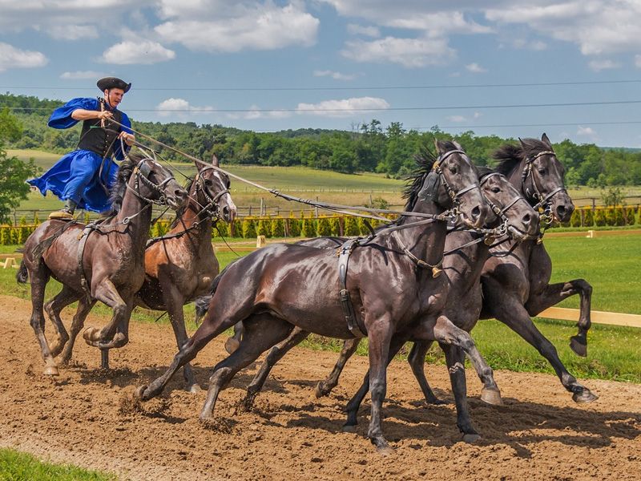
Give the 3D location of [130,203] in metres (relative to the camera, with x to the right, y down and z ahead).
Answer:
(-2.22, -0.43, 9.74)

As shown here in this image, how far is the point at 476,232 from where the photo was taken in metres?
7.93

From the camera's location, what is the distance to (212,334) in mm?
7809

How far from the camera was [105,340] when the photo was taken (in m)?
9.36

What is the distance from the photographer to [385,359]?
23.4ft

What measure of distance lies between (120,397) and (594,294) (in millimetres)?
14120

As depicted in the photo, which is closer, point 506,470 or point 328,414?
point 506,470

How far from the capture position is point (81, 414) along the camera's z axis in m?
8.12

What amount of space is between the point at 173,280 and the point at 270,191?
2197 millimetres

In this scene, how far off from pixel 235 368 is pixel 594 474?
330 centimetres

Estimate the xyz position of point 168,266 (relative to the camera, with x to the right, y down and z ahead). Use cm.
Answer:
(-178, 30, 980)

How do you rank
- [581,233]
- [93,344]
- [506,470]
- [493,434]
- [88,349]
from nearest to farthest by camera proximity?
[506,470] → [493,434] → [93,344] → [88,349] → [581,233]

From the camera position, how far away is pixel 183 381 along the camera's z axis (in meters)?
10.0

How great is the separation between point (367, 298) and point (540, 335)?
201 cm

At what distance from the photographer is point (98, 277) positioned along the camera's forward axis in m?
9.58

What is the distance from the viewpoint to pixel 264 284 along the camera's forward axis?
773 centimetres

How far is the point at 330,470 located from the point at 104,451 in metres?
1.90

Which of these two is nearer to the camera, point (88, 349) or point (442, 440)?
point (442, 440)

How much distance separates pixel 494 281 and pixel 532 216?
1.26 metres

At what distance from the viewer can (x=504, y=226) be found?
7406mm

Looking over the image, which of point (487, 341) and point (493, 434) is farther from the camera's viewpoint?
point (487, 341)

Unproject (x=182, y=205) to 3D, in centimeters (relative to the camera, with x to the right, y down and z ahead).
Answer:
(-158, -40, 957)

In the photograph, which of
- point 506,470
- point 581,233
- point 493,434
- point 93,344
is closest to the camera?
point 506,470
